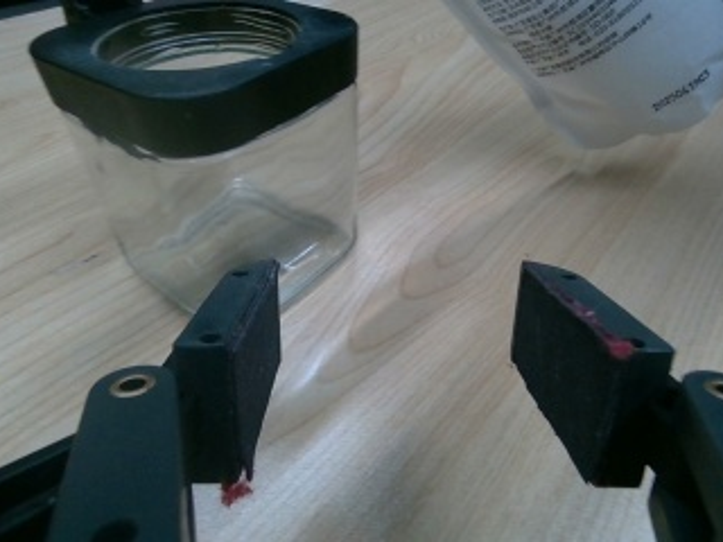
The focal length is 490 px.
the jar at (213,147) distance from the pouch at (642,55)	0.16 m
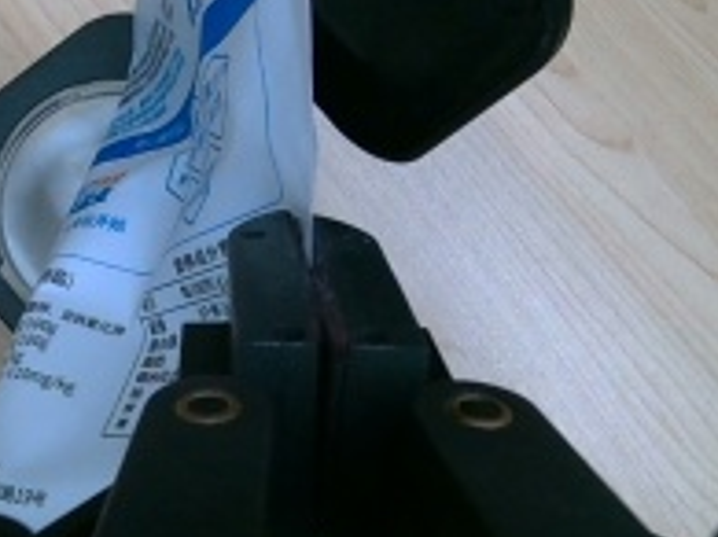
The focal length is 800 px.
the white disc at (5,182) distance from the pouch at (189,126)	0.06 m
